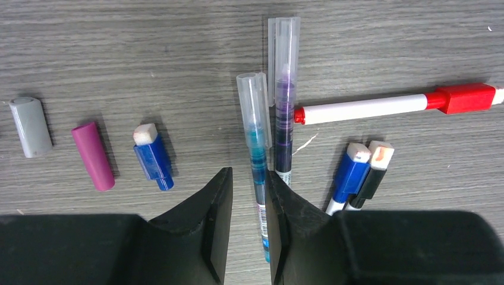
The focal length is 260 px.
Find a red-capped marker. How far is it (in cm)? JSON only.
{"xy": [464, 98], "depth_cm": 13.2}
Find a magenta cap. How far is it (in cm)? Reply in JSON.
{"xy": [84, 133], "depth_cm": 13.3}
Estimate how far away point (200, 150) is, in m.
0.153
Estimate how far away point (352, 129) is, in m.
0.153
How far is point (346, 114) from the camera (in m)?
0.139
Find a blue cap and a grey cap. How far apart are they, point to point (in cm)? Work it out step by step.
Blue cap: pixel (153, 157), depth: about 13.8 cm
Grey cap: pixel (25, 106), depth: about 12.6 cm
Difference across the image: about 6.5 cm
Depth difference = 13.8 - 12.6 = 1.2 cm
Distance = sqrt(difference across the image^2 + depth difference^2) = sqrt(6.5^2 + 1.2^2) = 6.6 cm
